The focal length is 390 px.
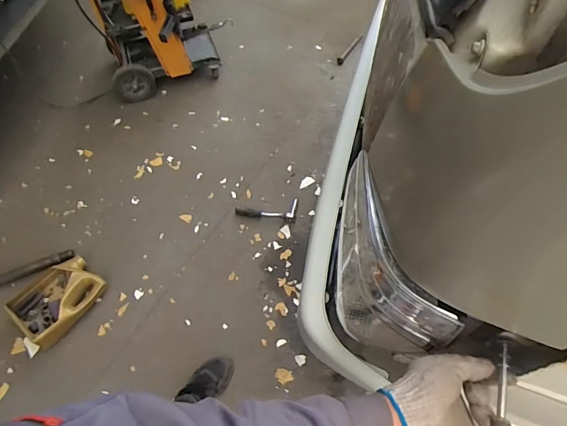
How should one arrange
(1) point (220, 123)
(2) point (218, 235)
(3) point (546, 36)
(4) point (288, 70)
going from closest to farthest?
1. (3) point (546, 36)
2. (2) point (218, 235)
3. (1) point (220, 123)
4. (4) point (288, 70)

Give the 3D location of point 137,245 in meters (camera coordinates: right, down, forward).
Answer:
(-0.575, 0.126, 1.502)

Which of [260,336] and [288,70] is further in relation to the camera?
[288,70]

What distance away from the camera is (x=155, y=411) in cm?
29.6

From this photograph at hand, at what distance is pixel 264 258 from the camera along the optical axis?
4.917 ft

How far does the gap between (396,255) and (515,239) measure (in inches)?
4.46

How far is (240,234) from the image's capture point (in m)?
1.554

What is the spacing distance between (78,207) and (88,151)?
0.339 metres

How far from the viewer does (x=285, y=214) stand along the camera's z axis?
1.572 metres

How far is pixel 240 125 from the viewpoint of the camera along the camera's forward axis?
1892 millimetres

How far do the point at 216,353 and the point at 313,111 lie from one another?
48.81 inches

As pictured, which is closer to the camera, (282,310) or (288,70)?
(282,310)

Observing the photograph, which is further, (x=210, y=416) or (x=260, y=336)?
(x=260, y=336)

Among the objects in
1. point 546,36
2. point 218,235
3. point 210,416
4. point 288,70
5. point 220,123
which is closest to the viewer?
point 546,36

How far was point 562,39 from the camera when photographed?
26.8 centimetres

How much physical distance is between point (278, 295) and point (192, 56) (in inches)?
50.05

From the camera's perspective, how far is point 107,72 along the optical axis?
2218 mm

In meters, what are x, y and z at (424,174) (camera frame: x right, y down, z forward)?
(0.152, -0.042, 0.428)

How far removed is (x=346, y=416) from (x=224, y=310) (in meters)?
1.073

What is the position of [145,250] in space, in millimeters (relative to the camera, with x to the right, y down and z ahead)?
(-540, 146, 1493)

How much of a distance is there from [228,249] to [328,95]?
1039 mm

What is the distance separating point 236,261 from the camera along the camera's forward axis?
150.1 cm

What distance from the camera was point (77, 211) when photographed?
1609 mm
